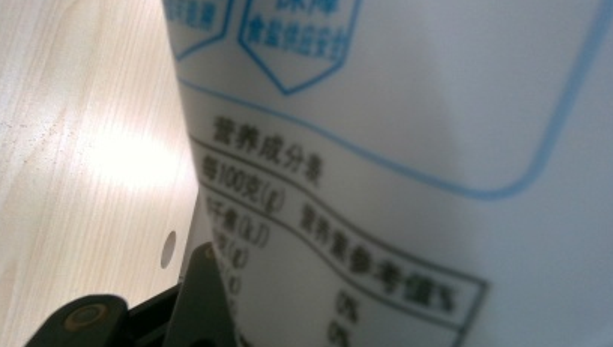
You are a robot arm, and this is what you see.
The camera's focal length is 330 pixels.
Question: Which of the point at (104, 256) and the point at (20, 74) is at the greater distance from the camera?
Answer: the point at (104, 256)

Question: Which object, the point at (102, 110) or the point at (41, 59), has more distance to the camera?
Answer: the point at (102, 110)

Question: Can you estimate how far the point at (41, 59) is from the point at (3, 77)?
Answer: about 0.023 meters

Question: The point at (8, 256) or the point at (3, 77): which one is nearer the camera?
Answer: the point at (3, 77)

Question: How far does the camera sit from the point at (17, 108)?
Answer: about 0.151 meters

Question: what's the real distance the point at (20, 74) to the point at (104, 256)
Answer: about 0.171 meters

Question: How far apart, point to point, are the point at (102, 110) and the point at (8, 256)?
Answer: about 0.103 meters

